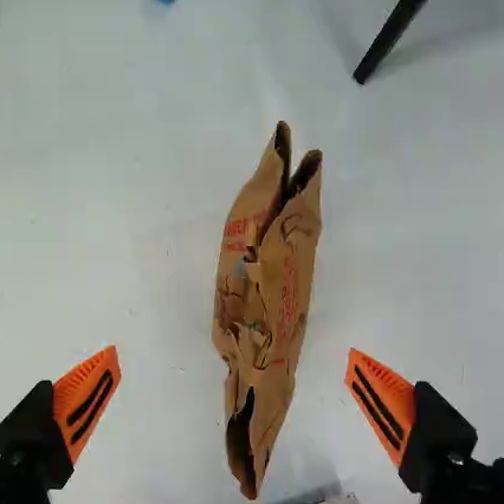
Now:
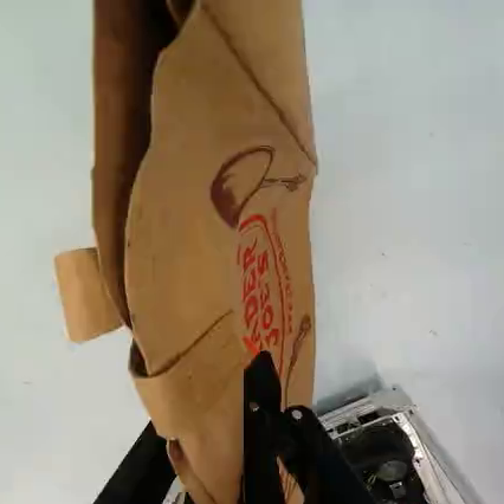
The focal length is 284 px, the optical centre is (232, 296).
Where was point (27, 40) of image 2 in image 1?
[118, 189]
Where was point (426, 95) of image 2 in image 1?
[373, 266]
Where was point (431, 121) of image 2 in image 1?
[377, 282]
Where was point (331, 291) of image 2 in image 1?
[300, 394]
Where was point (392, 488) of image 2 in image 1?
out of view
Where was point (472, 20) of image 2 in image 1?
[405, 226]
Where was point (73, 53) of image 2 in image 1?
[146, 202]
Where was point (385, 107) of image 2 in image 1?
[345, 269]
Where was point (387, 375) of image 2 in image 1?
[345, 482]
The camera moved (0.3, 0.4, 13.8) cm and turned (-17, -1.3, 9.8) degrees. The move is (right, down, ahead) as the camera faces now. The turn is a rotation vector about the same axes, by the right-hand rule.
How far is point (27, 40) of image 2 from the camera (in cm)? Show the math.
Same point in image 1: (118, 189)
Lens distortion: too large to triangulate
Depth by eye ≈ 36.7 cm
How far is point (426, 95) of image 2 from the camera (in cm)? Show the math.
Same point in image 1: (373, 266)
Lens distortion: too large to triangulate
Depth by eye ≈ 38.7 cm
